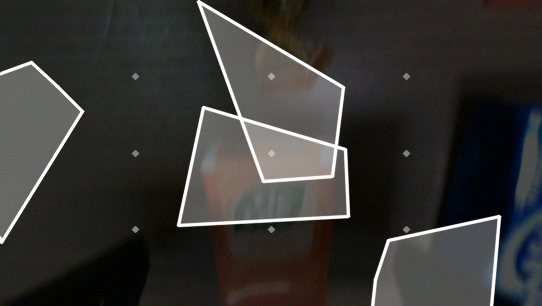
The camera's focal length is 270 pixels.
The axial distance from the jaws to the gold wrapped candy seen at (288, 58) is 1.0 cm.
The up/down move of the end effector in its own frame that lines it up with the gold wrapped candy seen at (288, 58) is 6.5 cm up.
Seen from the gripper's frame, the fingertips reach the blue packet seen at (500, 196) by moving 7.1 cm right, 2.7 cm up and 0.1 cm back.
